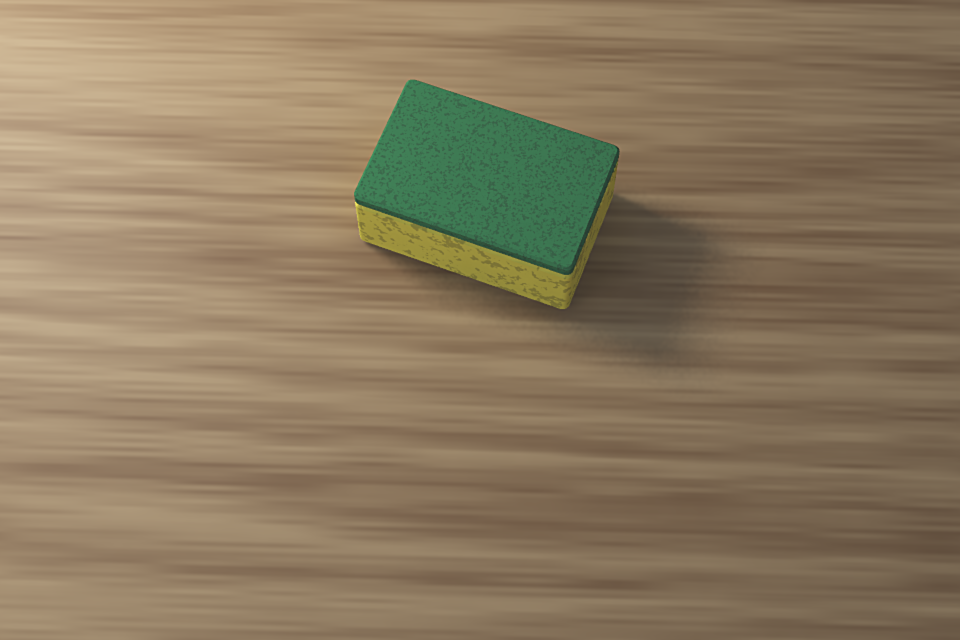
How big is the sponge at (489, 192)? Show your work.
Actual size: about 9.0 cm
Edges: (373, 152), (598, 230)
Apparent size = sqrt((598 - 373)^2 + (230 - 152)^2) = 238 px
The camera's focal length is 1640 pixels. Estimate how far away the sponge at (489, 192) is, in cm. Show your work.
Depth = focal length * actual size / apparent size = 1640 * 9.0 / 238 = 62.0 cm
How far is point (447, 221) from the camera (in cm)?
60.9
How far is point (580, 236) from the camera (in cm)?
60.7
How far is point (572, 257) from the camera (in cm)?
60.3
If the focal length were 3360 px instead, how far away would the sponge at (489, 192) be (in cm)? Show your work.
Depth = focal length * actual size / apparent size = 3360 * 9.0 / 238 = 127.1 cm
